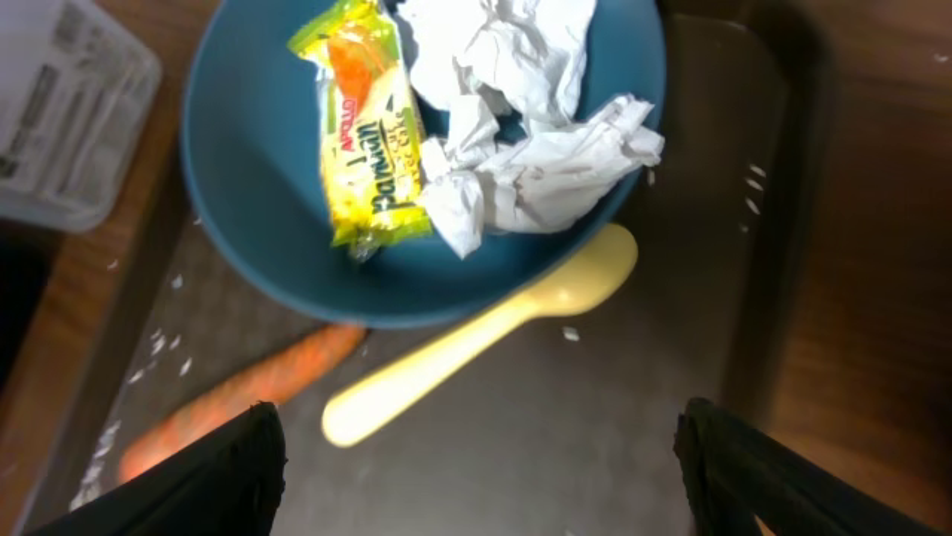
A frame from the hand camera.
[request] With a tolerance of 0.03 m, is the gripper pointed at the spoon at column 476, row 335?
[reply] no
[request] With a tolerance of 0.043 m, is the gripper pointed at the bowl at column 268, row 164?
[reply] no
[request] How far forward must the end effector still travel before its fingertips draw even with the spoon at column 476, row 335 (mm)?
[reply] 110 mm
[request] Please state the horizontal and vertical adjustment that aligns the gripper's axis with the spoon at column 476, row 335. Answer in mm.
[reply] right 2 mm, then down 46 mm
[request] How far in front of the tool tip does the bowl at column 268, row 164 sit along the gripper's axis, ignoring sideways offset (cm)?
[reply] 15.9 cm
